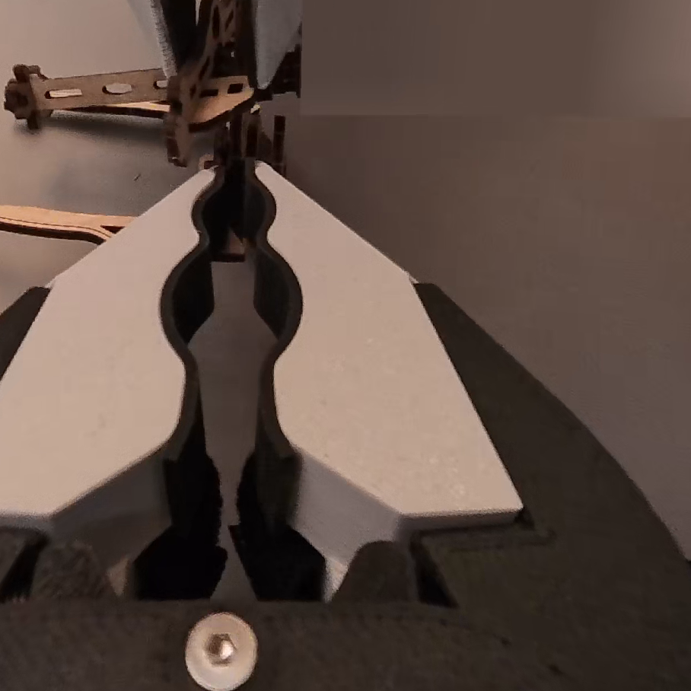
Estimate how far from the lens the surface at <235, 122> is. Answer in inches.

The depth is 5.1 inches.

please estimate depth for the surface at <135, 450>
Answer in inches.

Around 2.8 inches.

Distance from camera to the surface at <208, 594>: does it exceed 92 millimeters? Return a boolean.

True

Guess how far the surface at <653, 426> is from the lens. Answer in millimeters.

The camera is 211 millimeters from the surface at <653, 426>.

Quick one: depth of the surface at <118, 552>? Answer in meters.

Depth: 0.073 meters.

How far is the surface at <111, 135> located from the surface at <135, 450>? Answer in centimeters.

About 14.1 centimeters apart.

